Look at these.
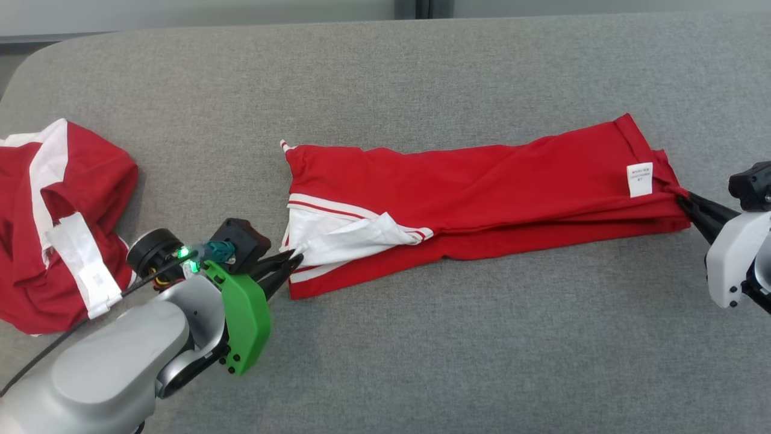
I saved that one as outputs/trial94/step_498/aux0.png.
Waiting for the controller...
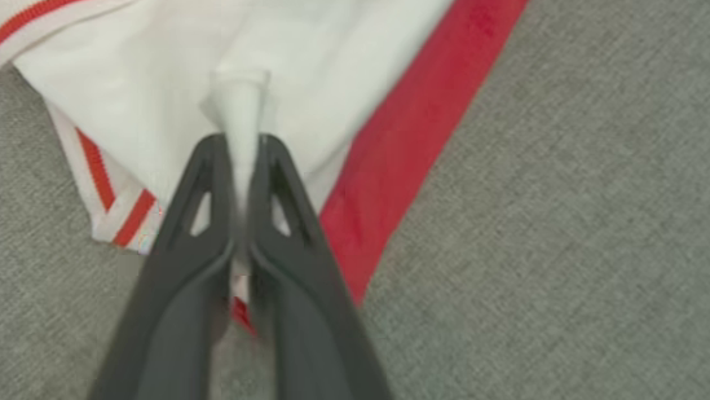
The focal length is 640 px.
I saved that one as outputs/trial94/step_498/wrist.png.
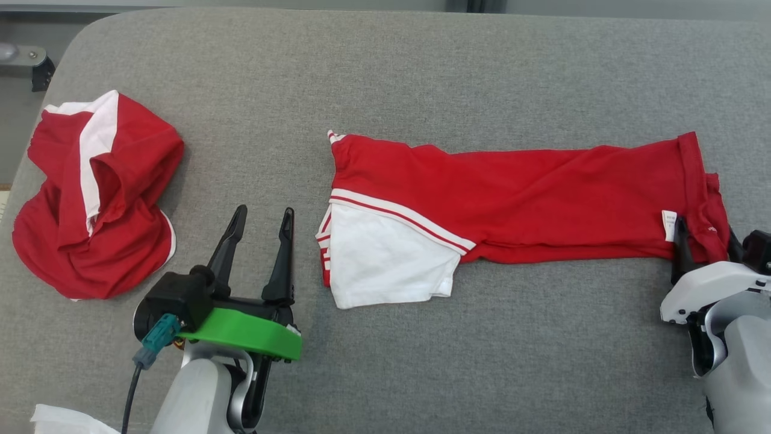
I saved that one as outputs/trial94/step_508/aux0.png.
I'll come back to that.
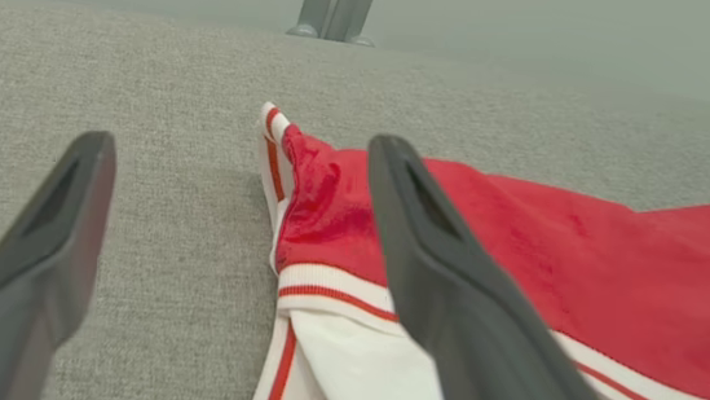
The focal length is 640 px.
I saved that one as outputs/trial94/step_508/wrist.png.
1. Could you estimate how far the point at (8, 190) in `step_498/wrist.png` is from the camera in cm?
14.6 cm
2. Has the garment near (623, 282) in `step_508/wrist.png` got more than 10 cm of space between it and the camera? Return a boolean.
true
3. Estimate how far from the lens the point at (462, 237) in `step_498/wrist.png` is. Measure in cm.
16.8 cm
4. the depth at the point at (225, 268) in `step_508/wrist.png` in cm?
23.4 cm
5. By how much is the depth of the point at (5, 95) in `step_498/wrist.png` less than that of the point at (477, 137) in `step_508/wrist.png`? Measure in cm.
21.5 cm
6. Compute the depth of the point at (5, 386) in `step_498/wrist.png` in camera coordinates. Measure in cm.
13.9 cm
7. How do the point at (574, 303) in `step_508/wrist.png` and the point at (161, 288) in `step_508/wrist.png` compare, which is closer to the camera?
the point at (161, 288) in `step_508/wrist.png`
